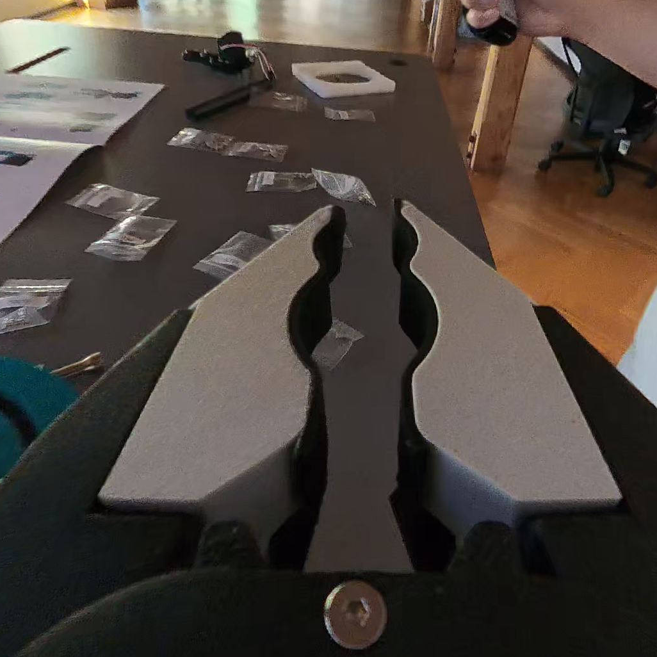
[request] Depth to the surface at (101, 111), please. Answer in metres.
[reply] approx. 0.597 metres
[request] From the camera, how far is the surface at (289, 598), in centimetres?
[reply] approx. 5.6 centimetres
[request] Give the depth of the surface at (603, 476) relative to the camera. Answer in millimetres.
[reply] approx. 67 millimetres
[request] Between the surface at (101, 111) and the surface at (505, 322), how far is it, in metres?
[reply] approx. 0.640 metres
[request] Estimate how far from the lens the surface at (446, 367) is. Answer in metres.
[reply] approx. 0.083 metres
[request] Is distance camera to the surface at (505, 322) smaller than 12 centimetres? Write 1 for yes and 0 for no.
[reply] 1
